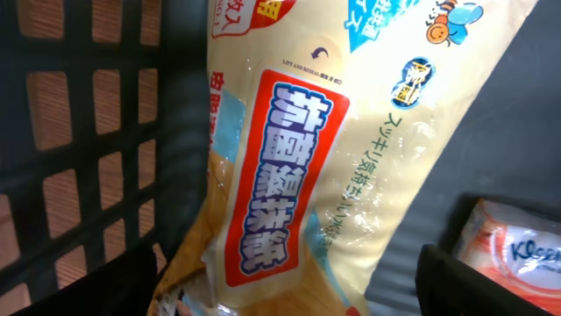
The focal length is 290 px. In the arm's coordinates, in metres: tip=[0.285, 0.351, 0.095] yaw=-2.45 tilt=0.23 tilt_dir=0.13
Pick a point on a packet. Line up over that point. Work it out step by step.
Packet: at (509, 242)
Spot straight below the gripper: (305, 177)
Offset right in the picture ~ 0.099 m
Offset up in the picture ~ -0.016 m
Picture right, in the arm's axes = (cos(yaw), sin(yaw)) = (cos(-2.45), sin(-2.45)) = (-0.770, -0.638)
Picture up, in the arm's axes = (-sin(yaw), cos(yaw)) = (0.638, -0.770)
Move = offset right * picture right + offset up * picture up = 0.099 * (-0.770, -0.638) + (-0.016) * (0.638, -0.770) = (-0.086, -0.051) m
Goal = tip + move = (0.285, 0.351) + (-0.086, -0.051) = (0.199, 0.300) m
Length of the move = sqrt((-0.086)**2 + (-0.051)**2) = 0.100 m
Lined up before the move (within 0.02 m)? 0.100 >= 0.02, so no
